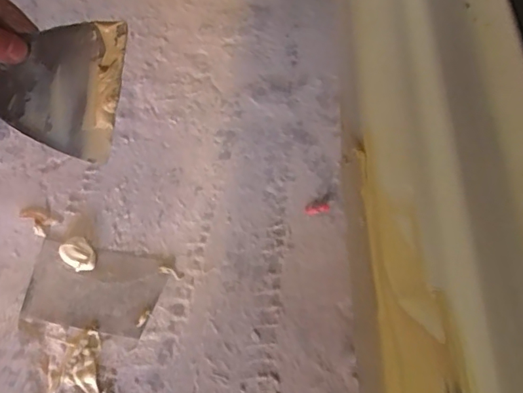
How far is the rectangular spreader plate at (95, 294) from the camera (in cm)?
45.5
